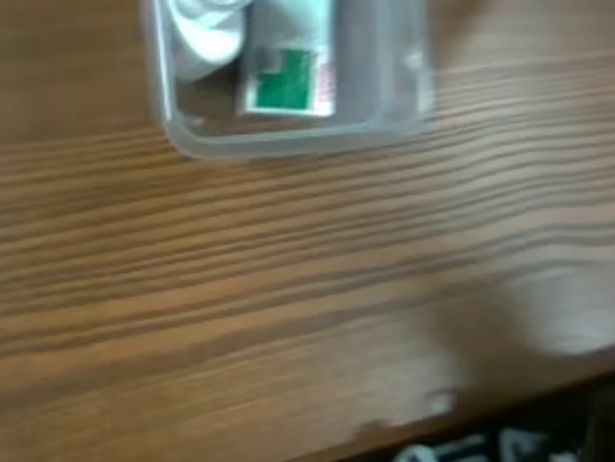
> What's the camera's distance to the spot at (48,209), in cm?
38.3 cm
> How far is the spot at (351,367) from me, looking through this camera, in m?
0.455 m
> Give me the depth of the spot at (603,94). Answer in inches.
19.7 in
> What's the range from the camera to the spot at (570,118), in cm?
49.4 cm
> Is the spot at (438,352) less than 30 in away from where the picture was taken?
Yes
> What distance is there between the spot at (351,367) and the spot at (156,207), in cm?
16.0 cm
